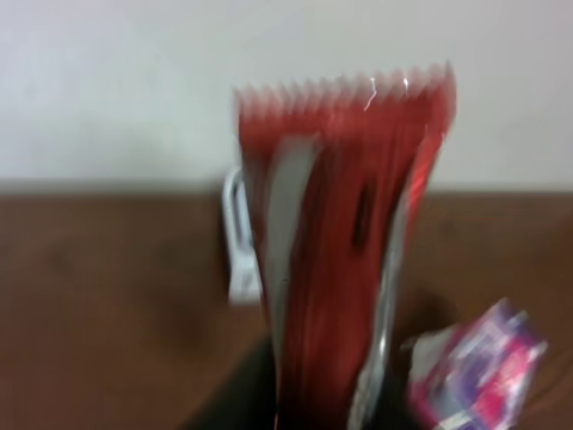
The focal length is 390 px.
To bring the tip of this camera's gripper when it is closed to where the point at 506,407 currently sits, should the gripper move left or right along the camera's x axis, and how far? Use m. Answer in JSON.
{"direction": "right", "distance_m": 0.180}

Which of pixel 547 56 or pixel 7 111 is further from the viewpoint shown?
pixel 547 56

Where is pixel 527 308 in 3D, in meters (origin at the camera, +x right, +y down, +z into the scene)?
(0.354, 0.138, 0.549)

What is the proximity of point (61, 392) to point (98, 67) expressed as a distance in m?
0.29

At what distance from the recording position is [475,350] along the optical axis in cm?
34.2

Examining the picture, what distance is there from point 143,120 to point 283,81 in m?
0.15

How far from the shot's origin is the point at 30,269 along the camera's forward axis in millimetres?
409

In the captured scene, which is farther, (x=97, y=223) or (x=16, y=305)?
(x=97, y=223)

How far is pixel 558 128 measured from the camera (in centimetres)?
58.9

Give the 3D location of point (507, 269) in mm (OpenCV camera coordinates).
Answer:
(349, 86, 590)

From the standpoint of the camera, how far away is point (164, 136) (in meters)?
0.42

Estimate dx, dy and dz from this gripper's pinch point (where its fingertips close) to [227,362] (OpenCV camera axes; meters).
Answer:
(-0.064, 0.117, 0.304)

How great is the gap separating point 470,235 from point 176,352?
1.573 feet

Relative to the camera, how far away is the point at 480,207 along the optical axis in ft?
2.20

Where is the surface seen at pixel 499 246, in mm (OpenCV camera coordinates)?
(351, 52, 618)

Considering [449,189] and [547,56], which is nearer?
[547,56]

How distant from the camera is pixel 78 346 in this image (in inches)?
14.70

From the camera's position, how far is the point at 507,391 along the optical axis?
0.32 metres

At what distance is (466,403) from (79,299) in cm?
37.4

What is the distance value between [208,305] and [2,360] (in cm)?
18.5

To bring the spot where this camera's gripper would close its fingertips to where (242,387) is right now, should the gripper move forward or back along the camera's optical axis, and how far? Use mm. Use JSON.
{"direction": "back", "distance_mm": 27}

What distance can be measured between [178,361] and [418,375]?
0.767 ft

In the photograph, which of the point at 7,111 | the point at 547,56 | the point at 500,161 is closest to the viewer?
the point at 7,111

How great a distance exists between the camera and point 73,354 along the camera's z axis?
36.9 cm

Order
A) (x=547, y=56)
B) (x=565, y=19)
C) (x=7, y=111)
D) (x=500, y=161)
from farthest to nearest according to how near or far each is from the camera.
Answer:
(x=500, y=161)
(x=547, y=56)
(x=565, y=19)
(x=7, y=111)

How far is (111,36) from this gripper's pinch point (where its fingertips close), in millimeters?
334

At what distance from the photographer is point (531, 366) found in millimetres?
344
